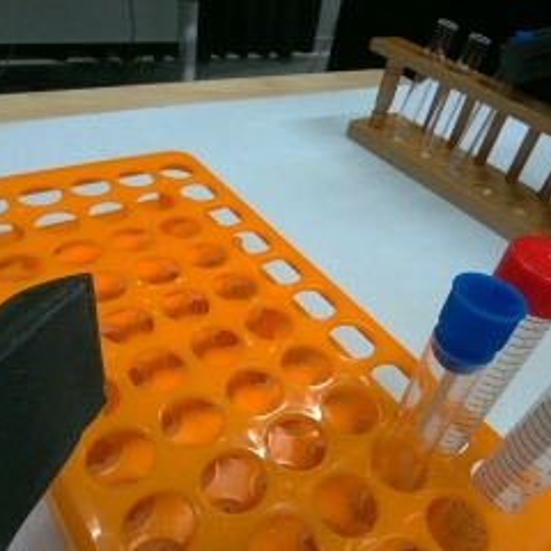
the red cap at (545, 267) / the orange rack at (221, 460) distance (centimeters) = 10.0
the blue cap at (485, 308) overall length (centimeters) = 2.3
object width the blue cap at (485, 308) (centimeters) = 1.4
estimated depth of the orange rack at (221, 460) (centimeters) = 14.3
